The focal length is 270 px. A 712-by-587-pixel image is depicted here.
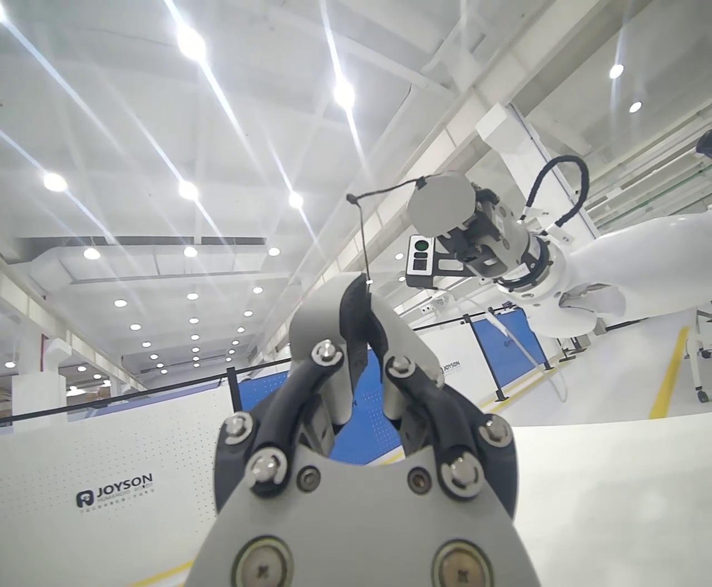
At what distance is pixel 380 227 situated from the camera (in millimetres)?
5347

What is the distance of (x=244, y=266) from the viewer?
19.777 ft

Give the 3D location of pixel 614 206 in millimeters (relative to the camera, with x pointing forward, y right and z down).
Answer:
(5202, 5239, -1815)

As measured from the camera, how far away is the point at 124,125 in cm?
340.9

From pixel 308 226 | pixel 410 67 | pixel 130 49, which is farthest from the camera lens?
pixel 308 226

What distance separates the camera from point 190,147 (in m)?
3.928

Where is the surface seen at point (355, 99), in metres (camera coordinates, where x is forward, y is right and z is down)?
(4.290, -0.123, -3.200)

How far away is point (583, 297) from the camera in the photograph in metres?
0.264

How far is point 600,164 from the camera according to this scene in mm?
4976

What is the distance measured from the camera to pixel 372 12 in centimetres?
341.1

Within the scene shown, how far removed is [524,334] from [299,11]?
508.8 cm

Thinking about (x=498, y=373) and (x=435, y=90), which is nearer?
(x=498, y=373)

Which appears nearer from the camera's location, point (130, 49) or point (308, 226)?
point (130, 49)

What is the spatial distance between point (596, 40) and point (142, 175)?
7249mm

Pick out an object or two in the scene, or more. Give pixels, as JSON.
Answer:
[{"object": "zip tie", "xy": [364, 238]}]

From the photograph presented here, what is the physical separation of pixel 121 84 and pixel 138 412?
13.293 feet

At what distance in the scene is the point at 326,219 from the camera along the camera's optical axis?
5.820 m

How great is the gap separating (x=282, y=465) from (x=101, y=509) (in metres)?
2.291
